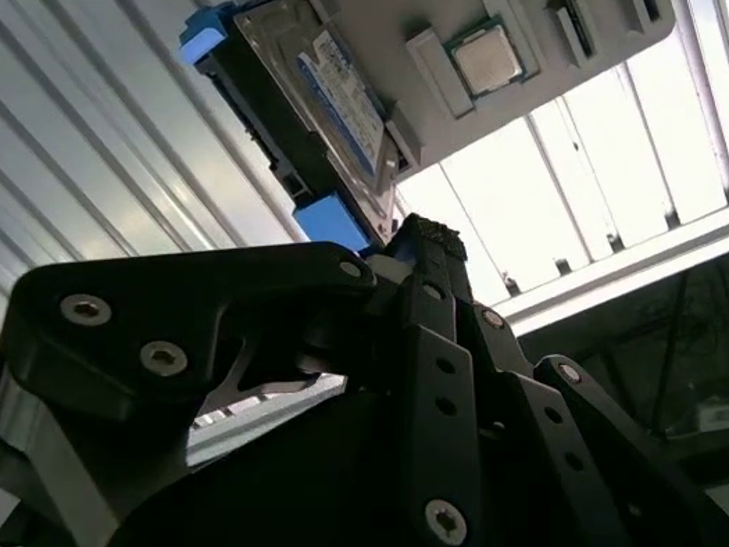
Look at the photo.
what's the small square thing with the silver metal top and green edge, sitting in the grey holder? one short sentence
It's a computer processor chip.
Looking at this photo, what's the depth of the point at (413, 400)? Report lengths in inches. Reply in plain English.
Looking through the camera, the point at (413, 400) is about 3.2 inches away.
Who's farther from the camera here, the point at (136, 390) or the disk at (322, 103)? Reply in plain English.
Between the point at (136, 390) and the disk at (322, 103), the object deeper in the scene is the disk at (322, 103).
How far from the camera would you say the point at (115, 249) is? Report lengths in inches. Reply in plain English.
In camera coordinates, the point at (115, 249) has a depth of 16.8 inches.
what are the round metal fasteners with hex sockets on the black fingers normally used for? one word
fastening
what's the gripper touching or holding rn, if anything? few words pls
a drive in a blue-ended caddy
